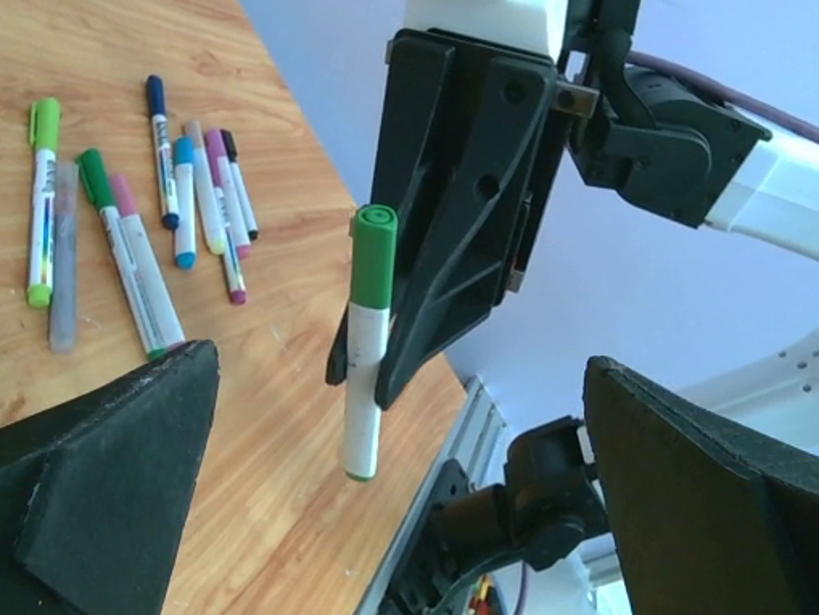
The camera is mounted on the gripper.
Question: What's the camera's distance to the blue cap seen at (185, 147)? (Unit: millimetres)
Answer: About 468 millimetres

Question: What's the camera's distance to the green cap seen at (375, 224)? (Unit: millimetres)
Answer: About 173 millimetres

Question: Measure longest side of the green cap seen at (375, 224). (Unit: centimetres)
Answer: About 3.1 centimetres

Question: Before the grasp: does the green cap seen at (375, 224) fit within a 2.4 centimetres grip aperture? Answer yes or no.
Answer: Yes

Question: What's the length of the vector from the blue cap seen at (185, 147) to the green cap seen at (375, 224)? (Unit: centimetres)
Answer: About 34.3 centimetres

